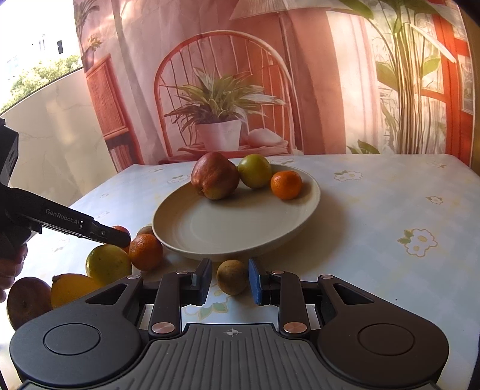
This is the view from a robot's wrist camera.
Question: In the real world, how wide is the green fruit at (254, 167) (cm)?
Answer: The green fruit at (254, 167) is approximately 4.3 centimeters in width.

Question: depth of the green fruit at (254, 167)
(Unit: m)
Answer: The green fruit at (254, 167) has a depth from the camera of 0.290 meters.

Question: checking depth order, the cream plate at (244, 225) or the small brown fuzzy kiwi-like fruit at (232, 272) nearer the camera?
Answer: In this photo, of the cream plate at (244, 225) and the small brown fuzzy kiwi-like fruit at (232, 272), the one closer to the camera is the small brown fuzzy kiwi-like fruit.

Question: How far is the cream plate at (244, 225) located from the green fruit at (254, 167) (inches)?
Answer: The distance from the cream plate at (244, 225) to the green fruit at (254, 167) is 3.4 inches.

